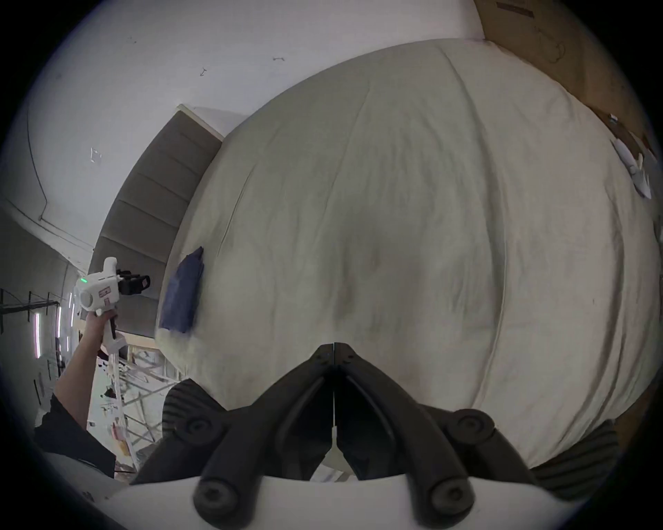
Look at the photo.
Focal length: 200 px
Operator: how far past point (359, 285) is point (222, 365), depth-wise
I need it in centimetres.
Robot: About 7.3 centimeters
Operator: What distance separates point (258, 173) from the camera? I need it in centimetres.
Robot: About 43.5 centimeters
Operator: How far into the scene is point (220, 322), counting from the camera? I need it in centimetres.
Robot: About 32.9 centimeters
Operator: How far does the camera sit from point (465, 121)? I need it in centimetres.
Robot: About 20.5 centimeters
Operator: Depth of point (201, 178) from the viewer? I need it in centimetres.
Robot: About 80.0 centimeters
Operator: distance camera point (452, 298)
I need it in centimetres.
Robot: About 16.5 centimeters
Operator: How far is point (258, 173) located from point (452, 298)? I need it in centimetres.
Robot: About 48.2 centimeters
